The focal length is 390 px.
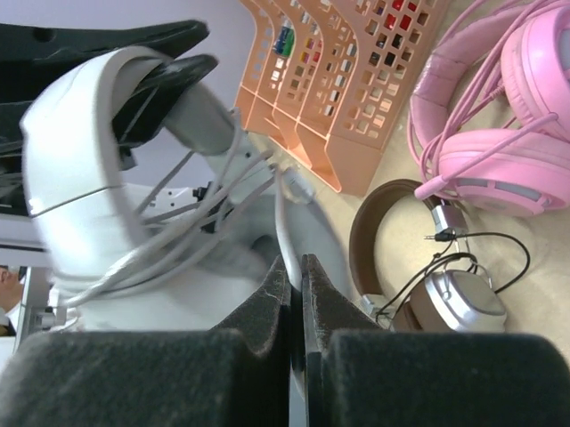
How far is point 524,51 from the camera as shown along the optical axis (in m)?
0.25

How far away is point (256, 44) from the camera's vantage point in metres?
0.68

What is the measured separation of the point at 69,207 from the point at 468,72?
0.40m

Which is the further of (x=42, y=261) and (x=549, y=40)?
(x=42, y=261)

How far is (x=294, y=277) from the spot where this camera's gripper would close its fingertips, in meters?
0.04

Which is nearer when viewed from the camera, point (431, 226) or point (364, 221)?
point (431, 226)

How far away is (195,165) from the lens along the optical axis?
0.97 metres

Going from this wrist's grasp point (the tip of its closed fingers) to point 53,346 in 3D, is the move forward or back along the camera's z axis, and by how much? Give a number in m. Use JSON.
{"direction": "back", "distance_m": 0.115}

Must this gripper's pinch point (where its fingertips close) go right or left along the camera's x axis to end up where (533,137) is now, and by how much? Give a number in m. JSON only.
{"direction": "right", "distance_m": 0.161}

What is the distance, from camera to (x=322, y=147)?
0.55m

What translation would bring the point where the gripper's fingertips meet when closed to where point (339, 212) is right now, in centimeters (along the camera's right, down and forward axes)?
(7.4, -2.0, 40.9)

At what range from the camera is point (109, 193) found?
0.15 m

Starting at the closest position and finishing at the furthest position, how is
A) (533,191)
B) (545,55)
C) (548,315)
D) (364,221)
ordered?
1. (545,55)
2. (533,191)
3. (548,315)
4. (364,221)

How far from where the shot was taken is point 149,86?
8.63 inches

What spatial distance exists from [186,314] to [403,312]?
0.23 metres

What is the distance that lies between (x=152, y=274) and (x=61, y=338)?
15.0 cm

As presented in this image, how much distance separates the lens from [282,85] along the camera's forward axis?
575 mm

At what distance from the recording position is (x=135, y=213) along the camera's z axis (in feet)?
0.53

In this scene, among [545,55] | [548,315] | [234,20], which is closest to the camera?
[545,55]

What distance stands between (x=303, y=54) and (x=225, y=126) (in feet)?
1.14

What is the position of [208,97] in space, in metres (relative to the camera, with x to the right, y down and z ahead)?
(-0.051, -0.079, 0.265)

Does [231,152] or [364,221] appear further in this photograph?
[364,221]

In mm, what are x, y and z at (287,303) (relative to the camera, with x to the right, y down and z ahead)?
(1, 22, 95)

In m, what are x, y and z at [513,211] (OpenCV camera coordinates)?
(0.180, -0.002, 0.295)

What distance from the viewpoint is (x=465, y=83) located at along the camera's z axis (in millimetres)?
401

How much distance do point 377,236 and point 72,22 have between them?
64.4 centimetres

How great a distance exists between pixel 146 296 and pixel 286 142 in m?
0.51
